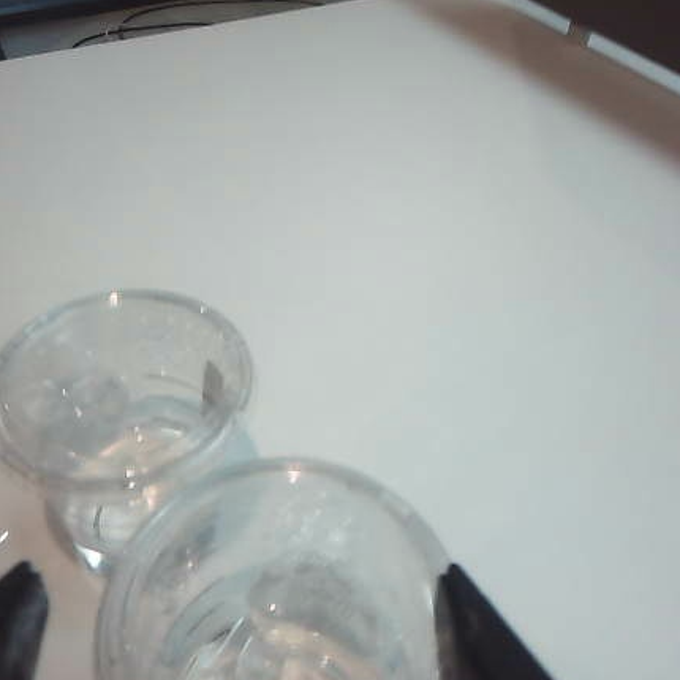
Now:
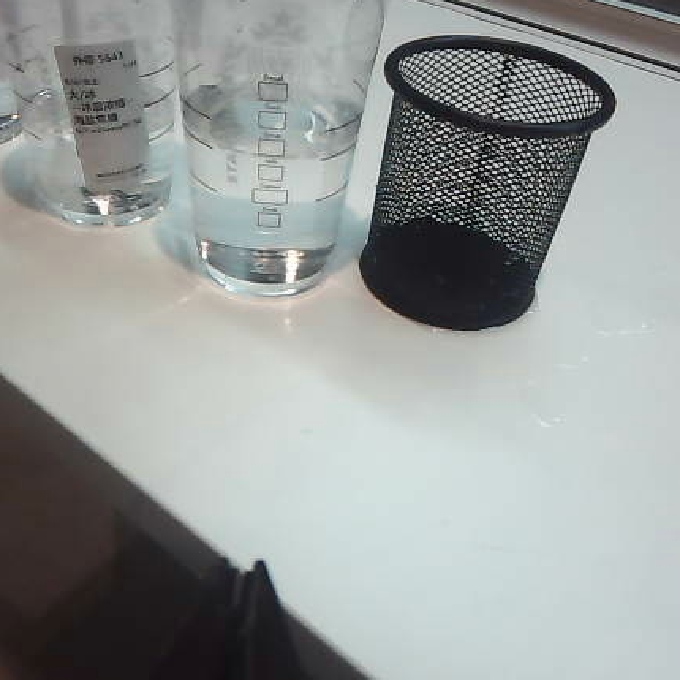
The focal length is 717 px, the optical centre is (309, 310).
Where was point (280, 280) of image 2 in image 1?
out of view
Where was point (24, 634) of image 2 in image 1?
out of view
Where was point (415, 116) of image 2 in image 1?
out of view
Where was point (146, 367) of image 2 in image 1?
out of view
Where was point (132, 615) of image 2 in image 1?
out of view
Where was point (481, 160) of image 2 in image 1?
out of view
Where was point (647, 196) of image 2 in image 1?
out of view
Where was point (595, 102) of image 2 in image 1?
out of view
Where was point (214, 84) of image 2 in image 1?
out of view
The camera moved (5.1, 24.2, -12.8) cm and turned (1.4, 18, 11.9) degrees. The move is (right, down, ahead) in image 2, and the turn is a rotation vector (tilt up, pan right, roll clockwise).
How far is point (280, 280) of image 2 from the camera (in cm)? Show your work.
In image 1: out of view, so can't triangulate
Estimated depth ≈ 31.8 cm
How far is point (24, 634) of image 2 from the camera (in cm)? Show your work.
In image 1: out of view, so can't triangulate
Estimated depth ≈ 87.7 cm
